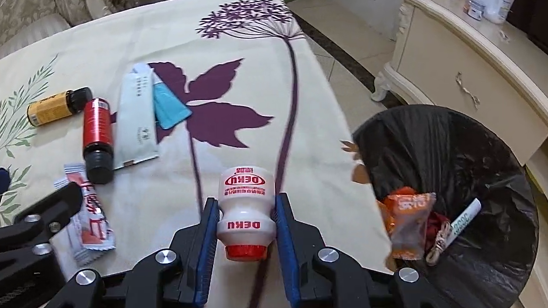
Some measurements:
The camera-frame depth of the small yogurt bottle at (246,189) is 4.3 in.
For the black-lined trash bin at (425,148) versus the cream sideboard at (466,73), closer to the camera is the black-lined trash bin.
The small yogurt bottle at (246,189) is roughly 0.7 in across.
